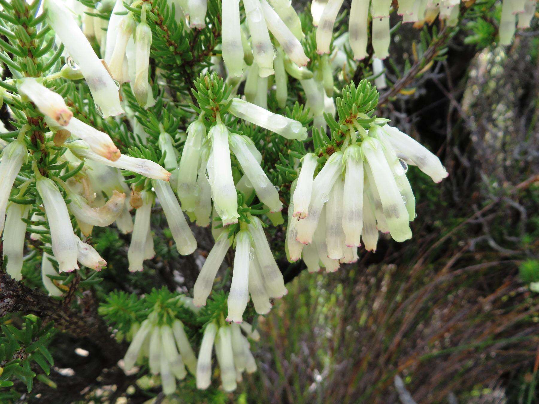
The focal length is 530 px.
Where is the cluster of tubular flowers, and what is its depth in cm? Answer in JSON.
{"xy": [355, 197], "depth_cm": 11.7}
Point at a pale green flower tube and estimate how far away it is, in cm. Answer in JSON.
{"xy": [387, 190], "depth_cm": 11.5}
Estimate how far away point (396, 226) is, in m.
0.117
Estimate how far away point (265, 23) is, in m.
0.125
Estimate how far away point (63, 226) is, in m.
0.115
